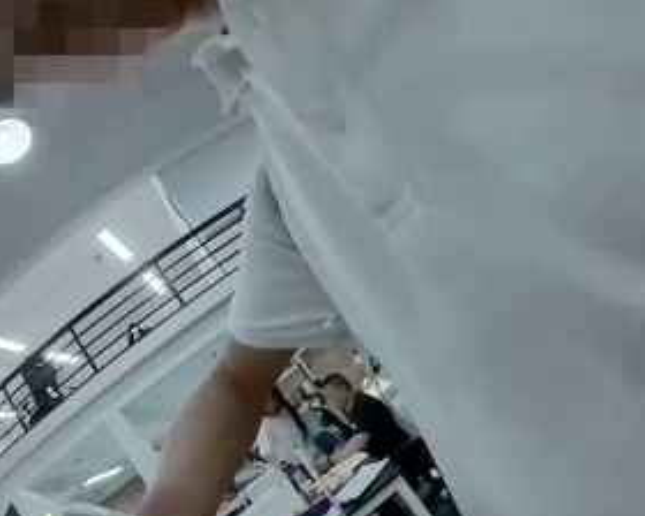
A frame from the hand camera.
> What is the true 3D distance from the point at (93,97) to the point at (47,171)? Use meters. Digits only.
1.01
> Please compute the straight-line distance between the point at (196,300) and the point at (114,422). Use meters. Digits only.
1.57
> Tell me if the point at (118,385) is nearer to the camera than 6.6 meters.
Yes.
